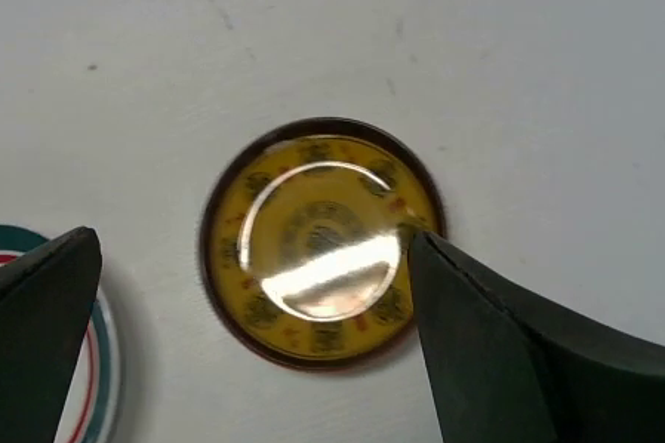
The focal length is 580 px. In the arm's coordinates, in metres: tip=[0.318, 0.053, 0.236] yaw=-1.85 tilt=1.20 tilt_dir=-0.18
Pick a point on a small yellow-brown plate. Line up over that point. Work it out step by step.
Small yellow-brown plate: at (314, 212)
Spot straight below the gripper: (353, 311)
Error right in the picture ≈ -0.022 m
Error up in the picture ≈ 0.061 m
Picture right, in the arm's axes = (cos(yaw), sin(yaw)) = (cos(-1.85), sin(-1.85)) = (-0.276, -0.961)
Picture up, in the arm's axes = (-sin(yaw), cos(yaw)) = (0.961, -0.276)
Move = error right × picture right + error up × picture up = -0.022 × (-0.276, -0.961) + 0.061 × (0.961, -0.276) = (0.065, 0.004) m
Goal = tip + move = (0.318, 0.053) + (0.065, 0.004) = (0.383, 0.057) m
Length of the move = √(0.065² + 0.004²) = 0.065 m
Lined up before the move (within 0.02 m)? 0.065 ≥ 0.02, so no
